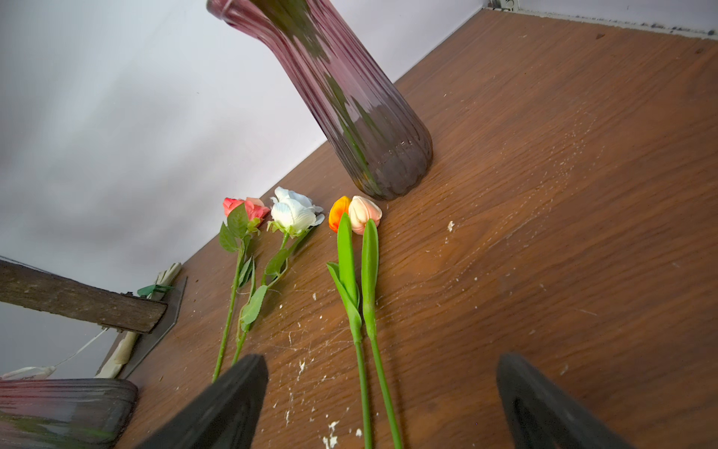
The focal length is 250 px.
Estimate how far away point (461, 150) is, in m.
0.280
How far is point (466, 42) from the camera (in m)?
0.413
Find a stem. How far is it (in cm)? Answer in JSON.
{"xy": [375, 347], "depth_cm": 19.5}
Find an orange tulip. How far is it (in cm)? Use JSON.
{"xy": [340, 208], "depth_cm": 30.6}
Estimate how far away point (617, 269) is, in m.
0.148
